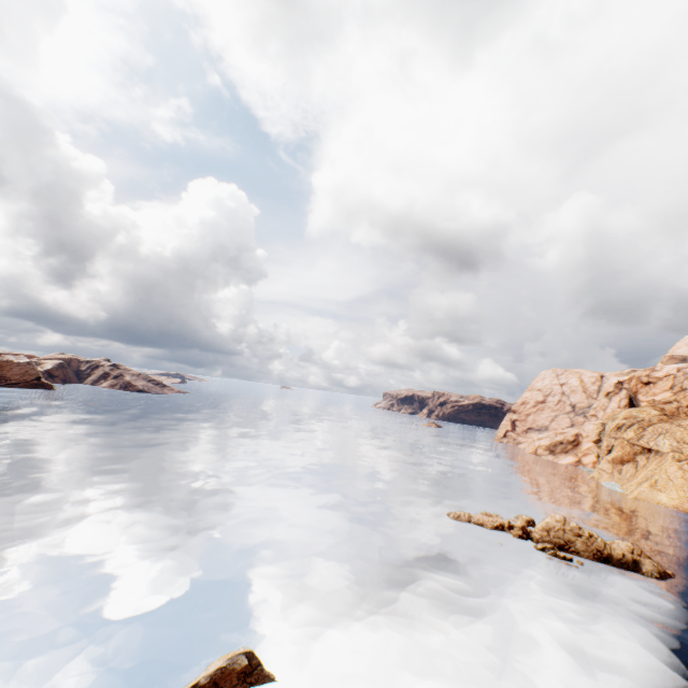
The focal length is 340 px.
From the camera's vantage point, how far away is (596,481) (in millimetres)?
65875

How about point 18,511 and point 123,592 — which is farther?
point 18,511

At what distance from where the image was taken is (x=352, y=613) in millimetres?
18453

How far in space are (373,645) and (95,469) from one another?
34.0 m

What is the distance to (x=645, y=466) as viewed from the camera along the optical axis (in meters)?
61.1

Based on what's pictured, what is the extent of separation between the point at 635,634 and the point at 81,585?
30.7 m

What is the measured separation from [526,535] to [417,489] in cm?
1433

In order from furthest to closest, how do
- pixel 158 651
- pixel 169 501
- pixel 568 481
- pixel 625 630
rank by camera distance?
pixel 568 481
pixel 169 501
pixel 625 630
pixel 158 651

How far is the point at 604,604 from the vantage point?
73.6 feet

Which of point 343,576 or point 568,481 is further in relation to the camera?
point 568,481

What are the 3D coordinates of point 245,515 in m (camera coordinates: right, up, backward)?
(-8.39, -14.63, -29.34)

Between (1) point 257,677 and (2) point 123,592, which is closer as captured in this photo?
(1) point 257,677

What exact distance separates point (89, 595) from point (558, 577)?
30.0 m

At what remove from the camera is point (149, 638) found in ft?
49.5

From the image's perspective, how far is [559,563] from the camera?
1089 inches

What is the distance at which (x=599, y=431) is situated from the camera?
242 feet

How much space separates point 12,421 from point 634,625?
249 ft

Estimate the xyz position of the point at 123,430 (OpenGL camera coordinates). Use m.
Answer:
(-36.52, -14.31, -56.88)

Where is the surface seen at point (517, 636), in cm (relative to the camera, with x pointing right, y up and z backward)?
(922, -1555, -1827)

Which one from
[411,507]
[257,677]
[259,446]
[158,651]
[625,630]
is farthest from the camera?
[259,446]

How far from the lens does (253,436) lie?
217ft

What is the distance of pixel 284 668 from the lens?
1443cm

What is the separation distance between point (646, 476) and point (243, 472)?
65133mm
